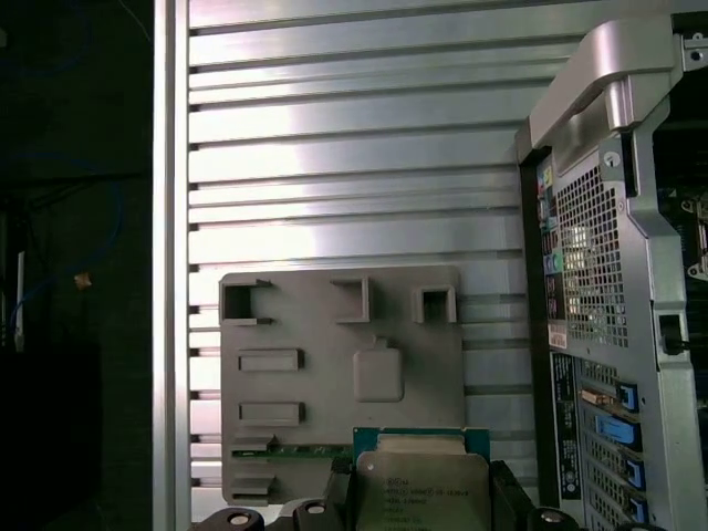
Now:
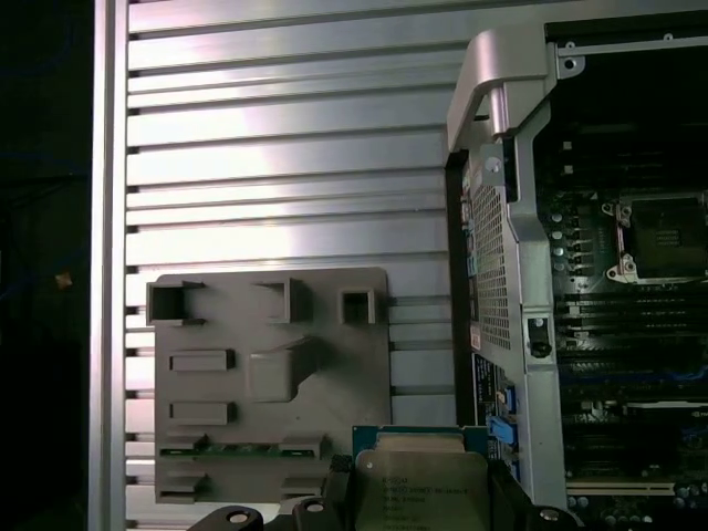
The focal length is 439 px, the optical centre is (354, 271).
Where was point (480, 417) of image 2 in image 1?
[559, 417]
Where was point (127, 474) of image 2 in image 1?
[192, 476]
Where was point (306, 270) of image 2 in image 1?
[377, 268]
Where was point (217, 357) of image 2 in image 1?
[287, 357]
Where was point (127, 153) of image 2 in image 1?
[189, 149]
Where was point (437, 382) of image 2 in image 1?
[512, 381]
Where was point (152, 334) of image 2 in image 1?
[217, 334]
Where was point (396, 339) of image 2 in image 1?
[468, 338]
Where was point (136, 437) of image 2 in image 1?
[200, 438]
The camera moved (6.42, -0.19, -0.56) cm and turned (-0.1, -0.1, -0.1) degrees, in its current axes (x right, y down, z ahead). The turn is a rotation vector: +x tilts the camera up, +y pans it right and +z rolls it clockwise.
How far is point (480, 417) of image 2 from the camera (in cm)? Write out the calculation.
Match in image 1: (559, 417)
Lens distortion: small
With the camera's turn undone = (559, 417) rotated by (0.1, 0.1, 0.1) degrees = (560, 417)
Disparity in x = 560 - 480 = 80 px
Pixels from centre = 560 - 354 = 206 px
Depth = (focal length × move right - pixels from centre × move ahead) / disparity = (439 × 6.42 - 206 × (-0.56)) / 80 = (2818.38 - (-115.36)) / 80 = 2933.74 / 80 = 36.7 cm
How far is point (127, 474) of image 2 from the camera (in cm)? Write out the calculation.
Match in image 1: (192, 476)
Lens distortion: small
With the camera's turn undone = (192, 476) rotated by (0.1, 0.1, 0.1) degrees = (193, 475)
Disparity in x = 193 - 127 = 66 px
Pixels from centre = 193 - 354 = -161 px
Depth = (focal length × move right - pixels from centre × move ahead) / disparity = (439 × 6.42 - (-161) × (-0.56)) / 66 = (2818.38 - 90.16) / 66 = 2728.22 / 66 = 41.3 cm
